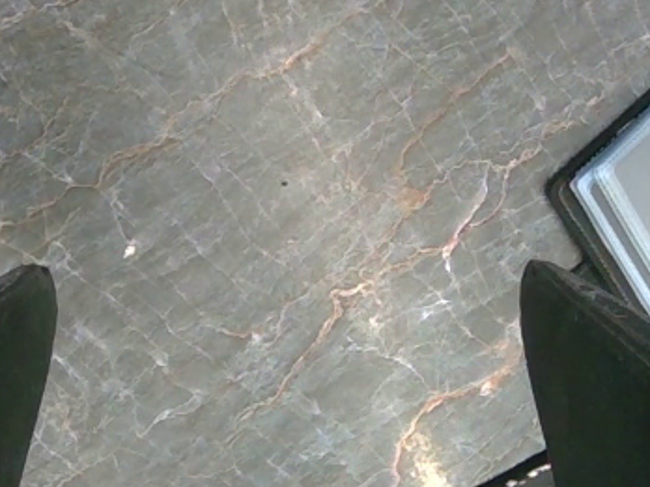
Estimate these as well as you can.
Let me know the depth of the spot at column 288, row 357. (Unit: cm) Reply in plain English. The spot at column 288, row 357 sits about 31.1 cm away.
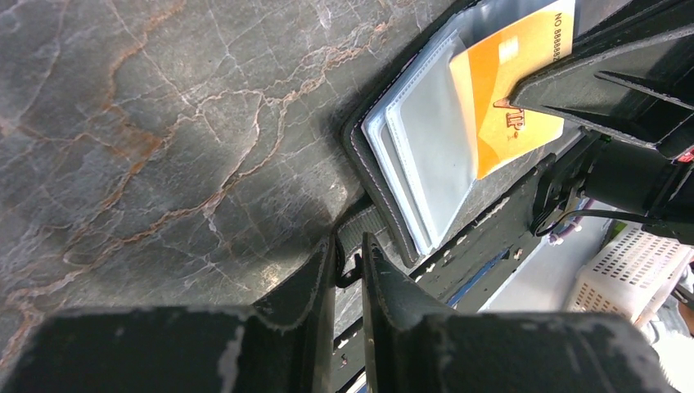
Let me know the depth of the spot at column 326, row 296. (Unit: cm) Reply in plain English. The spot at column 326, row 296 sits about 9.6 cm away.
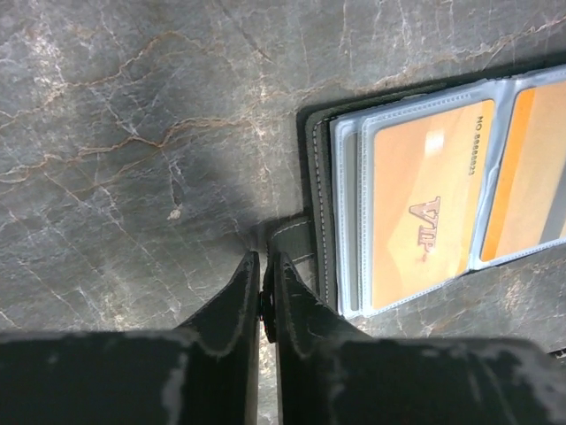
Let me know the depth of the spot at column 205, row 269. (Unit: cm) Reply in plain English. The spot at column 205, row 269 sits about 15.1 cm away.
